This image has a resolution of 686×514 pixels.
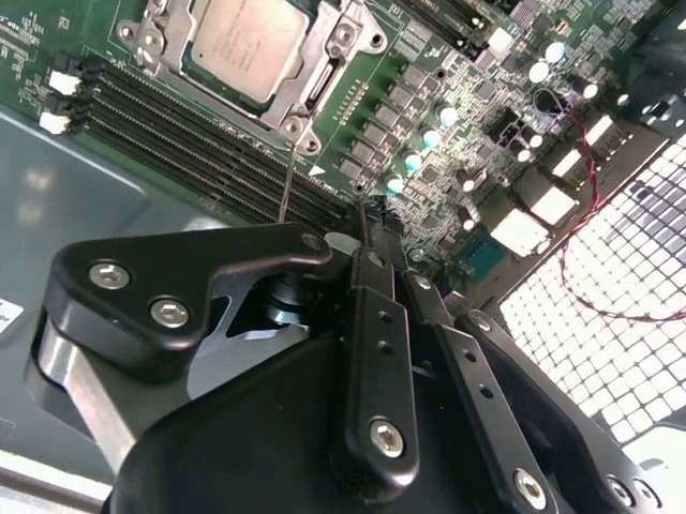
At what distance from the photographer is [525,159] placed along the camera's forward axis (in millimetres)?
198

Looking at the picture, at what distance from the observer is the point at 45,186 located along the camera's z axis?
20.8 cm

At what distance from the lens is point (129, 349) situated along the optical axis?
6.7cm

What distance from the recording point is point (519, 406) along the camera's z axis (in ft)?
0.317

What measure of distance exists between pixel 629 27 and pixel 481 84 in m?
0.063

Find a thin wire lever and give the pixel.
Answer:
[287, 182]

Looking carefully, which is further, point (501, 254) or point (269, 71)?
point (501, 254)

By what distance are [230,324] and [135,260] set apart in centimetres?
3.1

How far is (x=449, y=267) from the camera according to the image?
0.796ft

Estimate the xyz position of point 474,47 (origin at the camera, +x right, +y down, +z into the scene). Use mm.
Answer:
(54, -84, 171)

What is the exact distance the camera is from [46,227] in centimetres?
21.9

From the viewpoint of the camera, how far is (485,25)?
168 millimetres

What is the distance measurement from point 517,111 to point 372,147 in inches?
2.73

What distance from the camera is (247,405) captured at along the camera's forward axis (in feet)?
0.220

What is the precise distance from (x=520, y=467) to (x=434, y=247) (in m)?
0.177

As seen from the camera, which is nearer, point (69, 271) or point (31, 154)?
point (69, 271)

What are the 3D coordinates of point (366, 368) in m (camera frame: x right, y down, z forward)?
(0.004, 0.020, 0.075)

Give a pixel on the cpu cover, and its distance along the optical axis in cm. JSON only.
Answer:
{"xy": [281, 108], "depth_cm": 19.3}

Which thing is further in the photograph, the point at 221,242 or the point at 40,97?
the point at 40,97
